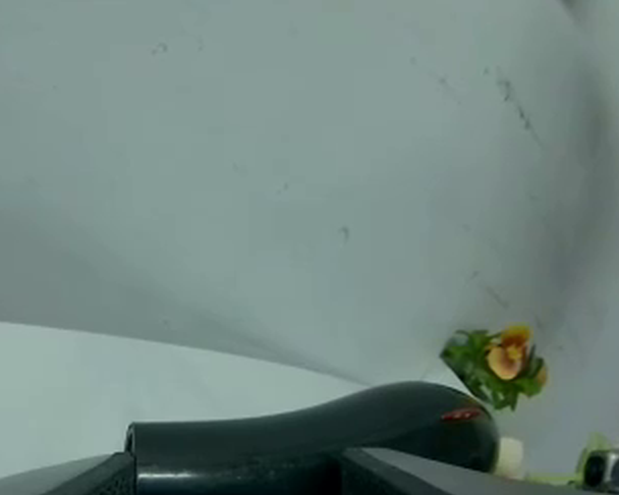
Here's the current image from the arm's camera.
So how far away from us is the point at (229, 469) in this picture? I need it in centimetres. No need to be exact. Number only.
9

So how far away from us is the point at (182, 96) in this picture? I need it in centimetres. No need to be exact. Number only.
18

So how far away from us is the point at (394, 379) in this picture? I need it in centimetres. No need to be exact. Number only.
33

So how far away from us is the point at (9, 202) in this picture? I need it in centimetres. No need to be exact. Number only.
16

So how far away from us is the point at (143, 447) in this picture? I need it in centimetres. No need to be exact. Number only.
8

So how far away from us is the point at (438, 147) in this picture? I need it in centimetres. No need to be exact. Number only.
25

